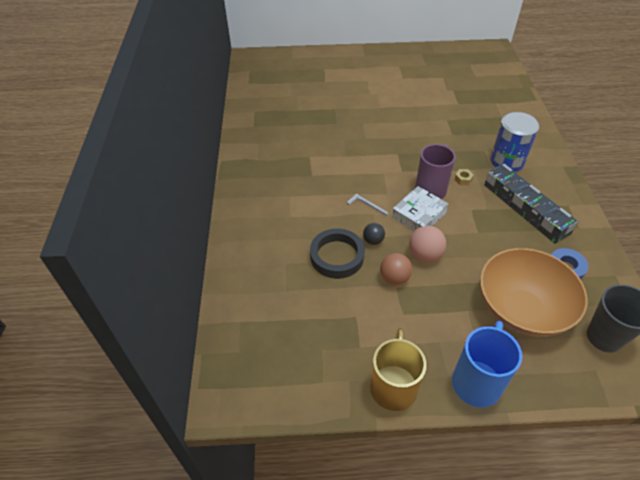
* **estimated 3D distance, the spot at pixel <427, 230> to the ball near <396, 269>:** 9.8 cm
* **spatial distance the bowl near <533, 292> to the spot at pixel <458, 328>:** 15.9 cm
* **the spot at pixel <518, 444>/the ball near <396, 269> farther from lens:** The spot at pixel <518, 444>
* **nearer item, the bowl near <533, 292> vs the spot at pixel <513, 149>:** The bowl near <533, 292>
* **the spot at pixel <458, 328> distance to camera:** 87.7 cm
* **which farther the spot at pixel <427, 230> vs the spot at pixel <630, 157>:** The spot at pixel <630, 157>
